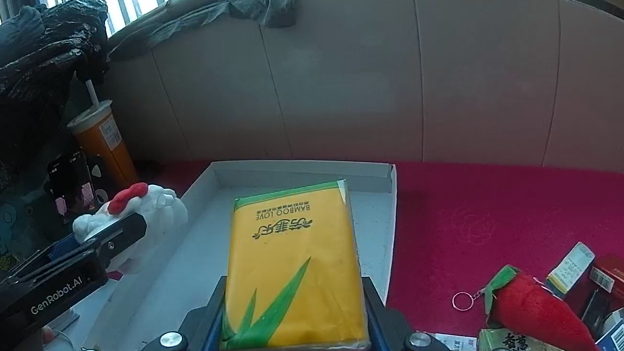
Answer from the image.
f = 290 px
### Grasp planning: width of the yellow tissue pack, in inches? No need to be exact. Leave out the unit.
2

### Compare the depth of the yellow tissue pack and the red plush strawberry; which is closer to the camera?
yellow tissue pack

